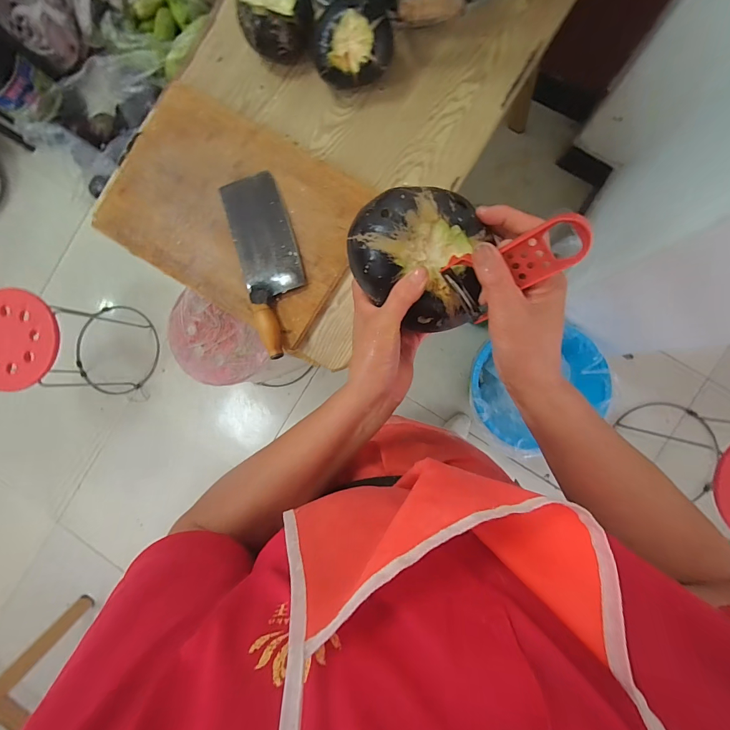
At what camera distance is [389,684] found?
150mm

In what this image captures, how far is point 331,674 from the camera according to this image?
0.154 m

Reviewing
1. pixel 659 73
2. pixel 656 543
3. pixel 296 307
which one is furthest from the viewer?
pixel 659 73

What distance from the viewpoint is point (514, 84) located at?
2.080 ft

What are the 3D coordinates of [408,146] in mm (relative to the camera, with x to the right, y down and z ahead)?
(79, -400, 651)

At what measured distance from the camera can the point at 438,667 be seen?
155 millimetres

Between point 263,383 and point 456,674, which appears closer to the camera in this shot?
point 456,674

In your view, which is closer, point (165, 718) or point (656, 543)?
point (165, 718)

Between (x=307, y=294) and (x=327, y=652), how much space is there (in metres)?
0.545

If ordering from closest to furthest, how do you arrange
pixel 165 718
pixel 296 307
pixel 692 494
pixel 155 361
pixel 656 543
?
1. pixel 165 718
2. pixel 656 543
3. pixel 296 307
4. pixel 692 494
5. pixel 155 361

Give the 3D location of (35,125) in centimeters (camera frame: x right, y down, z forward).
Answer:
(-125.1, -91.2, 135.3)

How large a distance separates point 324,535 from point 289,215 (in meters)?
0.570

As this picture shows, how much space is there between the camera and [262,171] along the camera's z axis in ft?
2.138

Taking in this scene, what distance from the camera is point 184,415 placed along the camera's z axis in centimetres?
145.6

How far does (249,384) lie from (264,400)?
0.091m

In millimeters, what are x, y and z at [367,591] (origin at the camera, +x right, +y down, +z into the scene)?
(1, 99, 155)

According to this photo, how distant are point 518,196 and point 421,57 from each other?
741mm

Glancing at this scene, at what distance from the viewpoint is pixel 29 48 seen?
54.31 inches

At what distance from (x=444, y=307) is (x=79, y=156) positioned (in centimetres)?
176.0

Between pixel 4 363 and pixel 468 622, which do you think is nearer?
pixel 468 622

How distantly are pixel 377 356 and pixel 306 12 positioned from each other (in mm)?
692

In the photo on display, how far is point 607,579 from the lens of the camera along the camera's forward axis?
16.6 cm

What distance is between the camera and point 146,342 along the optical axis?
146.9cm
